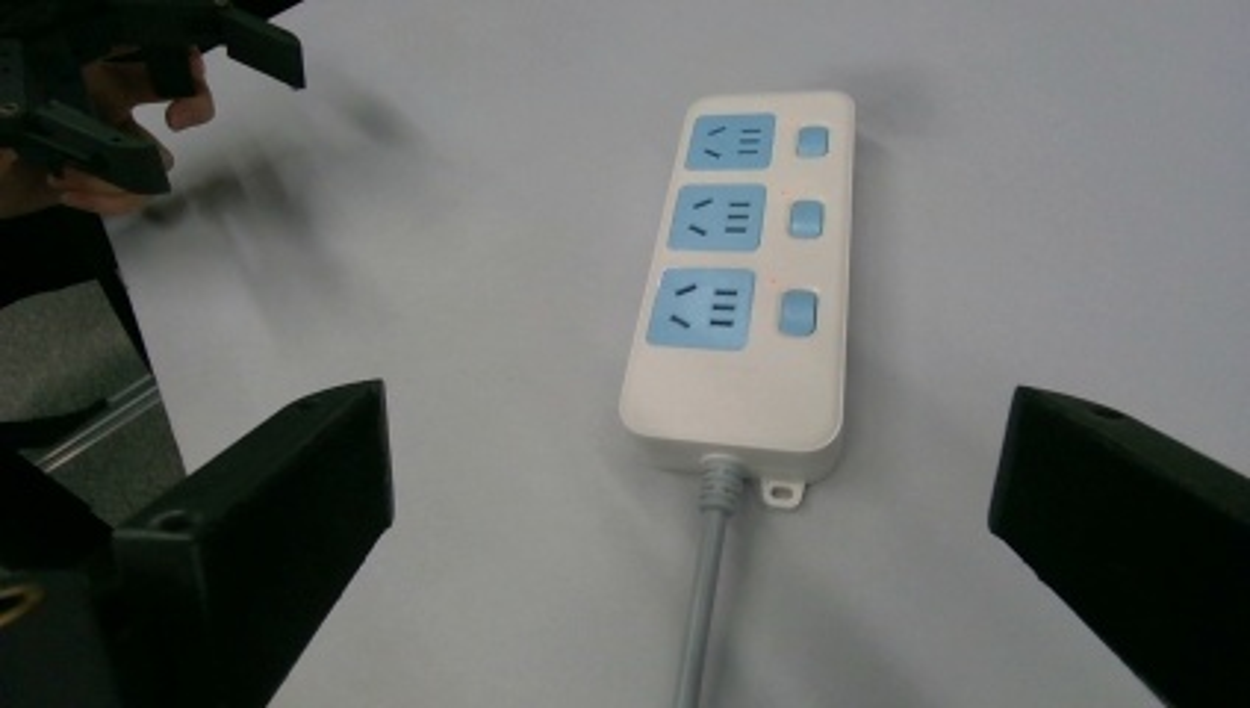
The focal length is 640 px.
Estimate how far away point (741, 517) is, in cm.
21.0
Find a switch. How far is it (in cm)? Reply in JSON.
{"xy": [797, 299], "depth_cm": 21.6}
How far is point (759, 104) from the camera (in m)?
0.273
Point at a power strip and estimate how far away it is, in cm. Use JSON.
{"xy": [735, 376], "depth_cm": 20.6}
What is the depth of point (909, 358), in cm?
22.7
